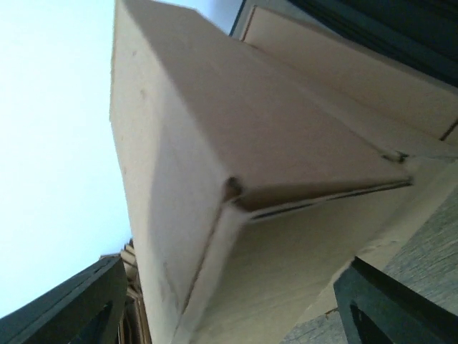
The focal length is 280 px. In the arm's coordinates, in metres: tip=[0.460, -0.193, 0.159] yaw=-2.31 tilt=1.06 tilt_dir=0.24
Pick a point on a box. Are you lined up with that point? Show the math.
Box: at (236, 147)
Where the gripper would land if lowered vertically: (232, 272)
Offset right in the picture: about 0.031 m
Offset up in the picture: about 0.038 m
Picture right, in the arm's axes = (cos(yaw), sin(yaw)) = (cos(-2.31), sin(-2.31)) = (-0.674, -0.739)
Picture up, in the arm's axes = (-sin(yaw), cos(yaw)) = (0.739, -0.674)
Move = offset right * picture right + offset up * picture up = 0.031 * (-0.674, -0.739) + 0.038 * (0.739, -0.674) = (0.007, -0.049) m
Goal = tip + move = (0.460, -0.193) + (0.007, -0.049) = (0.467, -0.242) m
Length of the move = sqrt(0.007^2 + (-0.049)^2) = 0.049 m
Lined up (within 0.02 m)? 0.049 >= 0.02, so no
